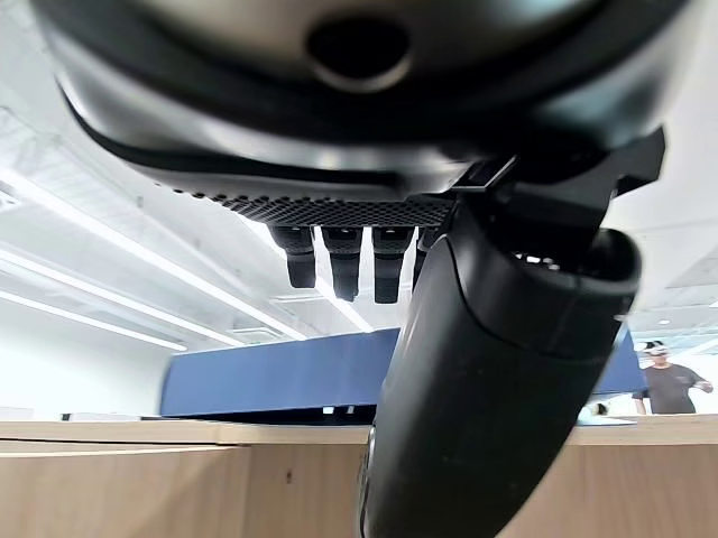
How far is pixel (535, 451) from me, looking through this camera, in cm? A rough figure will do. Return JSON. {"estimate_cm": 6}
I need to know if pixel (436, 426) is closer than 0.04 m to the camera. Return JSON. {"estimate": false}
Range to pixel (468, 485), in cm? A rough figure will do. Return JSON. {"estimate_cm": 7}
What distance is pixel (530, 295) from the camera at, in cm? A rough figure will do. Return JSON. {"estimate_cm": 5}
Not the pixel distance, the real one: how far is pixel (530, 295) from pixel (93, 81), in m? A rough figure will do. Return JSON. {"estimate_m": 0.07}
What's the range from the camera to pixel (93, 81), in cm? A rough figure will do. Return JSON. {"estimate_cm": 5}
